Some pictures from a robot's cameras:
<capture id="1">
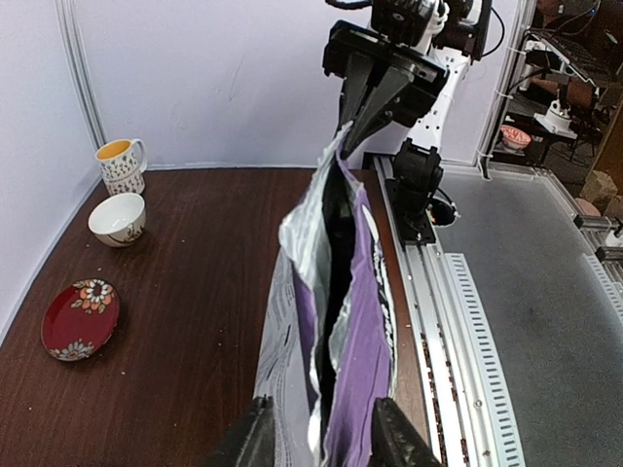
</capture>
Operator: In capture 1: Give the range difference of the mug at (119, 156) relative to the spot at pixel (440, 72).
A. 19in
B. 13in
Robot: B
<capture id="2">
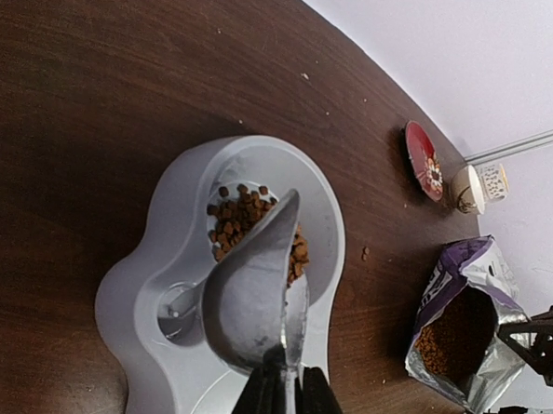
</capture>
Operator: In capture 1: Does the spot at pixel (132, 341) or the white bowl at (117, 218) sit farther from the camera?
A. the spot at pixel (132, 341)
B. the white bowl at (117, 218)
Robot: B
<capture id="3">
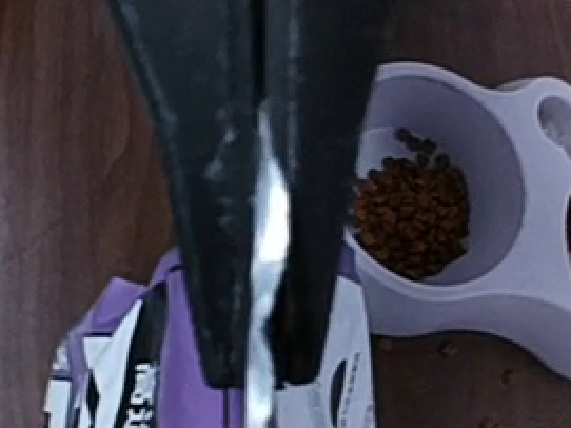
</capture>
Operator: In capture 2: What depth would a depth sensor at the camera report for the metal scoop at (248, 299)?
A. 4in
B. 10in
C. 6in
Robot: A
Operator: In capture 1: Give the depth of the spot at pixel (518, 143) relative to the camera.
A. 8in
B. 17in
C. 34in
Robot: C
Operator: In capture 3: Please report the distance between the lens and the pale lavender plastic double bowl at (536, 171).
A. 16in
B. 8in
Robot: A
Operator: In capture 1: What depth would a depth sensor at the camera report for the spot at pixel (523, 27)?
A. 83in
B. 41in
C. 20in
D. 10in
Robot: C
